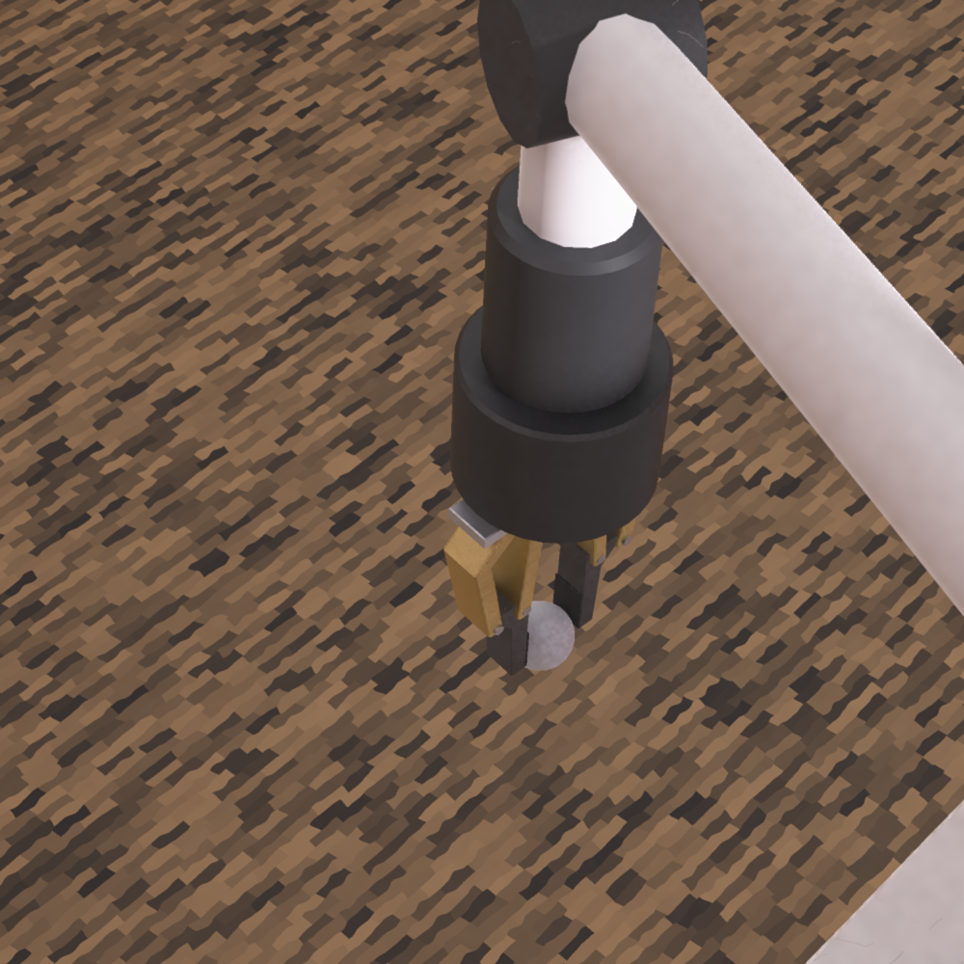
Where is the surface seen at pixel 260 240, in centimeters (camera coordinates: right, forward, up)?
(-24.4, 267.3, 26.7)

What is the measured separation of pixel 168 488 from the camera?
241.5cm

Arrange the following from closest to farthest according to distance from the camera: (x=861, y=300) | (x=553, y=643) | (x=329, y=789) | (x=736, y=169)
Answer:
(x=861, y=300) < (x=736, y=169) < (x=553, y=643) < (x=329, y=789)

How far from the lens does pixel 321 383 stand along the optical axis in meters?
2.520

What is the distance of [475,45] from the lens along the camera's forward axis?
2.922 metres

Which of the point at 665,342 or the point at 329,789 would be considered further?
the point at 329,789

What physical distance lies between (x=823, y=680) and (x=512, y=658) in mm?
1302

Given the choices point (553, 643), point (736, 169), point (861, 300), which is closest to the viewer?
point (861, 300)

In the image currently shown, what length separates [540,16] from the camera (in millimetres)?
751

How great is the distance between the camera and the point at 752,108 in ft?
9.332

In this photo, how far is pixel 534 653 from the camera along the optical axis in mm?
1007

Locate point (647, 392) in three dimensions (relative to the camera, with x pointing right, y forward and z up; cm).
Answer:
(6.0, 88.0, 3.2)

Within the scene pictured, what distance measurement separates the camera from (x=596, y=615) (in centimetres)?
230.8

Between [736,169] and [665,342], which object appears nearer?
[736,169]

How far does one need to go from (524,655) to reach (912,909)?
21.3 centimetres

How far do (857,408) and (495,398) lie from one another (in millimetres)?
268

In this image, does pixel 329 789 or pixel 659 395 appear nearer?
pixel 659 395

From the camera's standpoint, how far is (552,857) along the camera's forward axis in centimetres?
211.7

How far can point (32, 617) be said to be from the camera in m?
2.298

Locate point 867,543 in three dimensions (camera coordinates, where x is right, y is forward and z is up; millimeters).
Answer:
(378, 2375, -60)

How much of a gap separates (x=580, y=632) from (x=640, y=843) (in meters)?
0.244

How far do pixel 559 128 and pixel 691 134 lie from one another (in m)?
0.071

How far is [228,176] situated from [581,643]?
2.561ft
